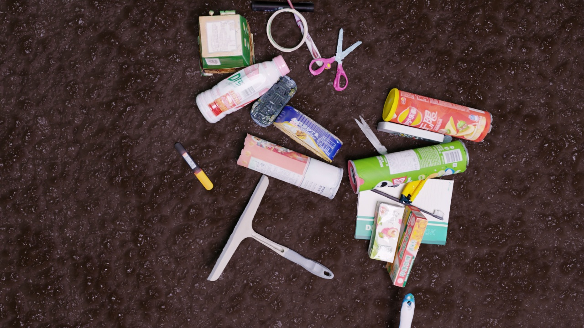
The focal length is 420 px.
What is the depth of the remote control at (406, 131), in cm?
89.8
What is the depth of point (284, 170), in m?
0.848
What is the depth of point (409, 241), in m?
0.877
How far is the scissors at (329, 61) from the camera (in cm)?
89.9
